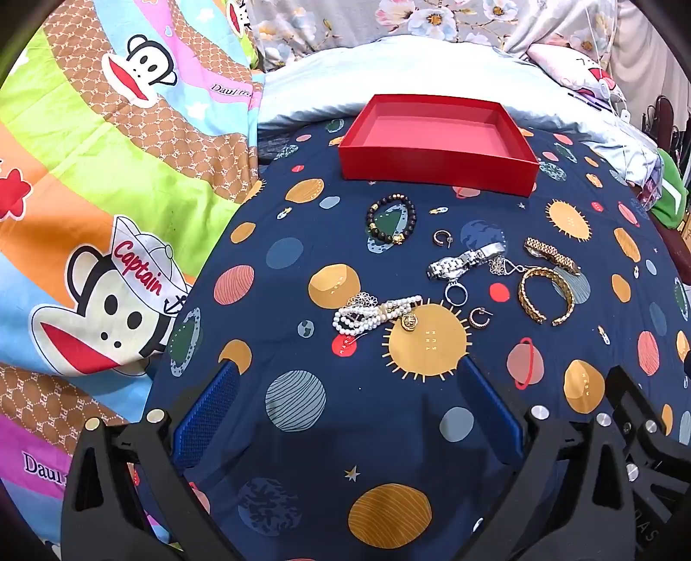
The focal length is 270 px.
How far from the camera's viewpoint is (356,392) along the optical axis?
0.178 meters

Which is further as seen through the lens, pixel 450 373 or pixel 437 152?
pixel 437 152

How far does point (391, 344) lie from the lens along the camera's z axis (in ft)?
0.642

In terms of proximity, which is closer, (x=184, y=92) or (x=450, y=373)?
(x=450, y=373)

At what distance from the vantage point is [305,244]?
0.888 feet

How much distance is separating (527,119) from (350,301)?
53.9cm

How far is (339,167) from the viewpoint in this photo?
350 mm

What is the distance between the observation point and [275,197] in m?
0.336

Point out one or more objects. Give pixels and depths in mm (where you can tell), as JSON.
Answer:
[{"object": "gold cuff", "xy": [546, 300], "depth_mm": 188}, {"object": "bright cartoon-monkey quilt", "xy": [108, 216]}, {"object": "black bead bracelet", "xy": [391, 218]}, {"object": "gold watch", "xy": [551, 254], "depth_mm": 203}, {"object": "pearl bracelet", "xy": [371, 313]}, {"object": "navy planet-print cloth", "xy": [302, 431], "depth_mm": 166}]

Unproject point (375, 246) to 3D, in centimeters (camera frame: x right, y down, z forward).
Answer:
(2.9, -3.3, 25.4)

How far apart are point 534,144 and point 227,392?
52.9 centimetres

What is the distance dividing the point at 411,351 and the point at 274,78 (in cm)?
97.5

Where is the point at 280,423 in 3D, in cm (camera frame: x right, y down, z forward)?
(-4.7, 10.4, 17.0)

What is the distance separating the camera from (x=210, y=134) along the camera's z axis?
0.417 metres

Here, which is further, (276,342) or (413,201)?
(413,201)

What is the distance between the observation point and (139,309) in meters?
0.251

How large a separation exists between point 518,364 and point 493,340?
2.9 centimetres

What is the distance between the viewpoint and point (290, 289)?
0.790 feet
